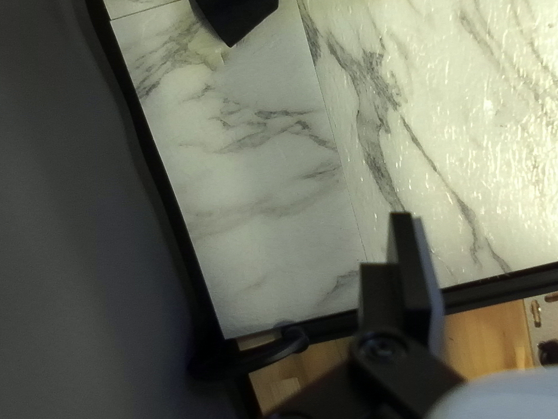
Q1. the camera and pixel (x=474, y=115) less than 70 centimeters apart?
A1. yes

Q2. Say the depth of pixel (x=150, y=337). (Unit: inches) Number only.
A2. 20.1

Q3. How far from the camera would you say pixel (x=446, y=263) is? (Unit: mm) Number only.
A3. 547

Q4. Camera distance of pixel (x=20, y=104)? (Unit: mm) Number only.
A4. 416

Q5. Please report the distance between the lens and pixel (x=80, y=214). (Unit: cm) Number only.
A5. 45.0

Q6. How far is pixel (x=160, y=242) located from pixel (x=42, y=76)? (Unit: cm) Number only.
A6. 17.7

